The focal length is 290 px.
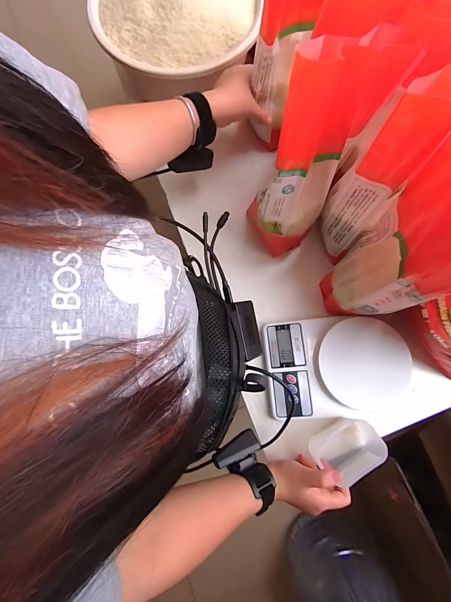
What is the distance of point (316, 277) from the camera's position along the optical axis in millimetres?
483

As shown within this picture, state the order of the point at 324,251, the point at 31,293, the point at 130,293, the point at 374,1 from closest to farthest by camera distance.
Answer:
the point at 31,293
the point at 130,293
the point at 374,1
the point at 324,251

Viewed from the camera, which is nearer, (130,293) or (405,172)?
(130,293)

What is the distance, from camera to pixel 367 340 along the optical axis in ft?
1.40

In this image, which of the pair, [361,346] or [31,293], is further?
[361,346]

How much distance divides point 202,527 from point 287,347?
0.25 meters

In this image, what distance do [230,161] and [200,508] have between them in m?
0.53

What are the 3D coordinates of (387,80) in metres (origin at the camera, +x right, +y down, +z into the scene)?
(0.160, -0.218, 0.282)

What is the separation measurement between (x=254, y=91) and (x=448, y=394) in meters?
0.53

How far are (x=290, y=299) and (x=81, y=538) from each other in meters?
0.41

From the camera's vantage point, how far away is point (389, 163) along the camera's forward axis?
11.49 inches

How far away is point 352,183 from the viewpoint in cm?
34.2

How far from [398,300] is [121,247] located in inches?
11.99

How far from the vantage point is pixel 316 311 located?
1.537ft

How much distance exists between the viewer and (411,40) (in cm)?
24.9

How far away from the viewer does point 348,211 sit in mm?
382

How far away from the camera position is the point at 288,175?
32.9 centimetres

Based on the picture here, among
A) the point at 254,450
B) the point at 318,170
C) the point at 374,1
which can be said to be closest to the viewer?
the point at 374,1

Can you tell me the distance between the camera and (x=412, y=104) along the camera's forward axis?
23.3 centimetres

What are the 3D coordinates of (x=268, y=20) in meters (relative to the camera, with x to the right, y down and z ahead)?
(0.050, -0.328, 0.334)

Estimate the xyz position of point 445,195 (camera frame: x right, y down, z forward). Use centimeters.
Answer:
(19.5, -9.4, 25.4)

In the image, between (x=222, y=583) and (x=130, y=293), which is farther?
(x=222, y=583)

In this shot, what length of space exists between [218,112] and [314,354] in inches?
14.64
